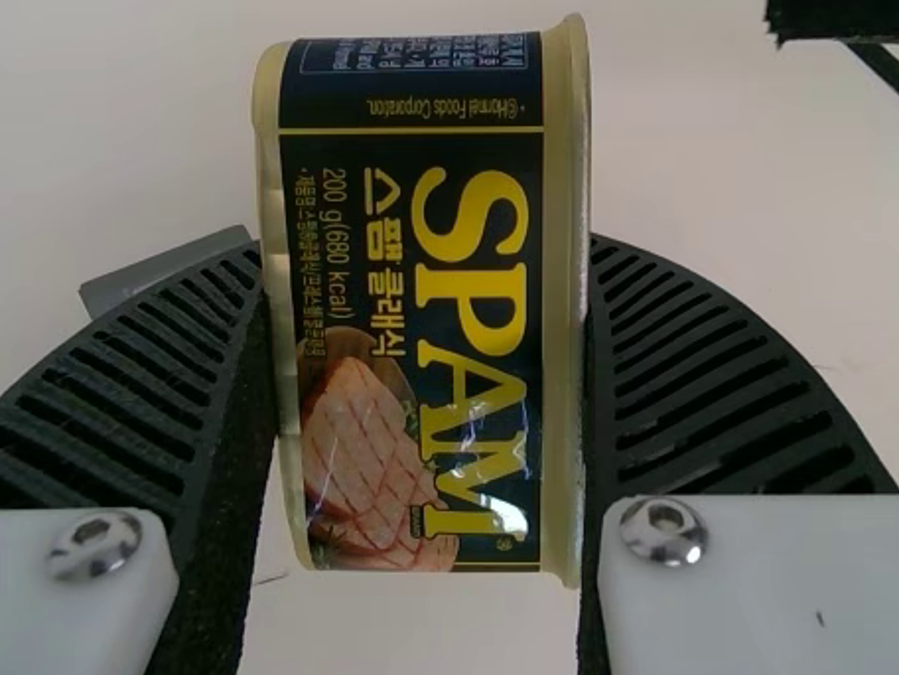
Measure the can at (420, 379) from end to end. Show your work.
Physical span ~ 8.1 cm
Edge pixels: (420, 38), (420, 569)
Span in pixels = 569 - 38 = 531 px
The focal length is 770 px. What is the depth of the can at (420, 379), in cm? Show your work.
Depth = focal length * physical span / span in pixels = 770 * 8.1 / 531 = 11.7 cm
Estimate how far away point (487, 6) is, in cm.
39.2
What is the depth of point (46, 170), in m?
0.290
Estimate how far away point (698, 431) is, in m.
0.086
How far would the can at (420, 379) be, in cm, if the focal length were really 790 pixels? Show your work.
Depth = focal length * physical span / span in pixels = 790 * 8.1 / 531 = 12.1 cm
